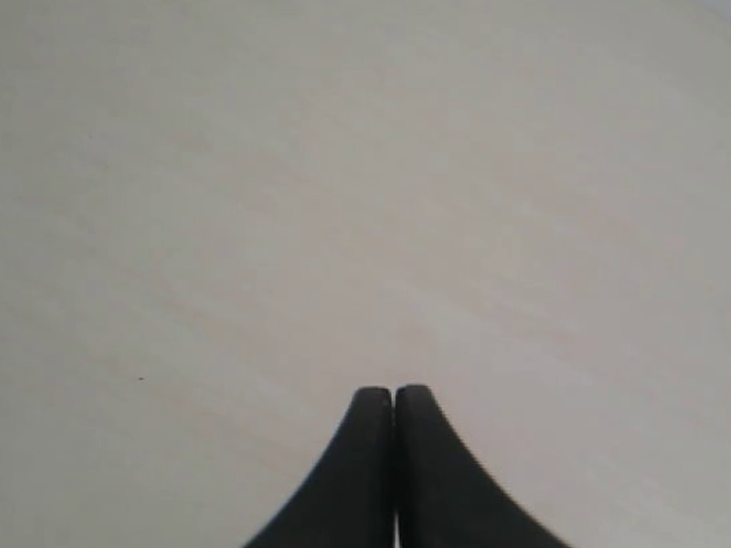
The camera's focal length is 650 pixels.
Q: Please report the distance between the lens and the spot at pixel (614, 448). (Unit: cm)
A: 28.6 centimetres
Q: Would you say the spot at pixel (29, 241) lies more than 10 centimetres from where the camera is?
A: Yes
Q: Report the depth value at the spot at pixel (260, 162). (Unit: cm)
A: 29.4 centimetres
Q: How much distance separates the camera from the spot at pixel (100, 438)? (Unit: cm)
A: 21.4 centimetres
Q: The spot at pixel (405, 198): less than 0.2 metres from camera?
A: No
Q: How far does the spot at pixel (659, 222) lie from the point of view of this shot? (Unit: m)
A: 0.384 metres
